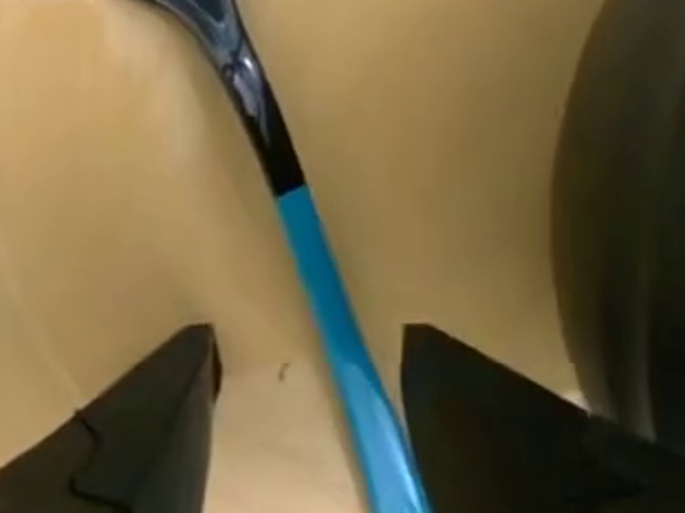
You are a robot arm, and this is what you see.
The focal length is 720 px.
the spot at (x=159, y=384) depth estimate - 81 millimetres.
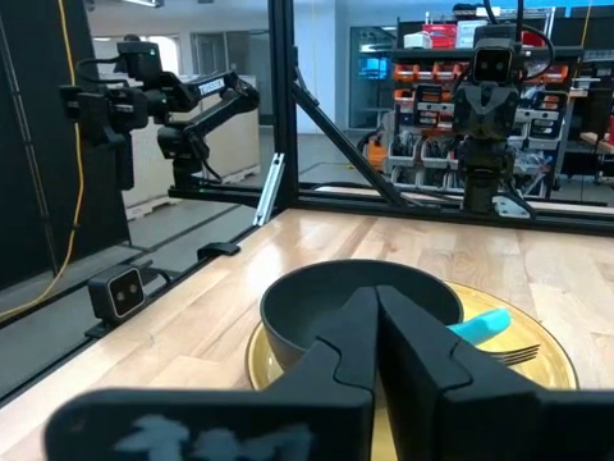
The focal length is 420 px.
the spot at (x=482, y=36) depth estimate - 559 millimetres.
